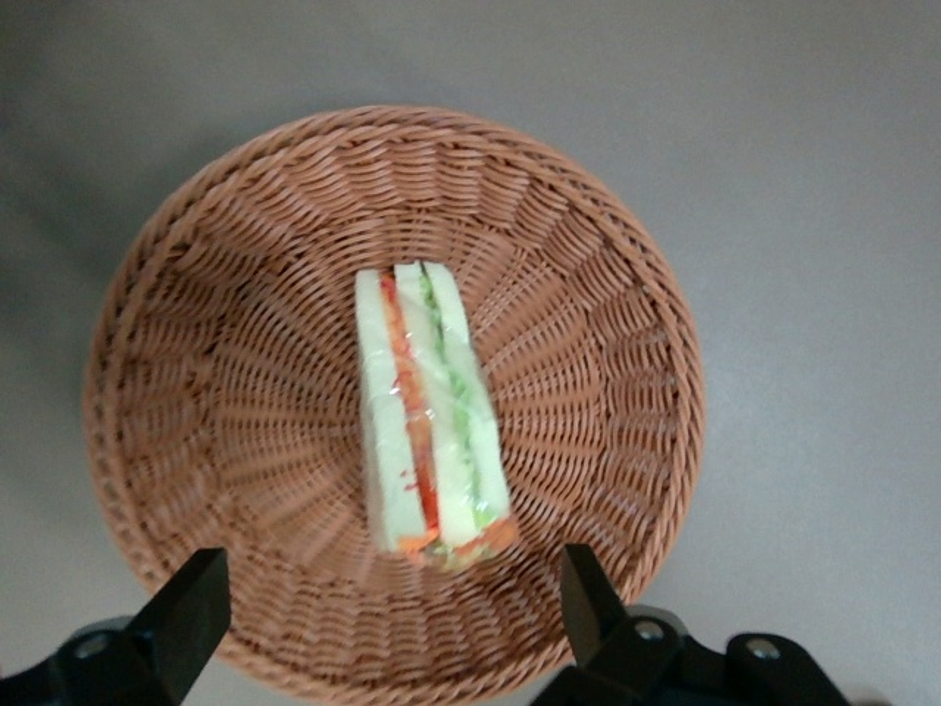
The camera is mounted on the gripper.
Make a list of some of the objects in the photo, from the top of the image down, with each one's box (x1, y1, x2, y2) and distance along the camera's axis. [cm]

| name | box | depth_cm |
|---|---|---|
| brown wicker basket | [85, 107, 704, 705] | 30.3 |
| wrapped sandwich | [356, 262, 518, 569] | 20.0 |

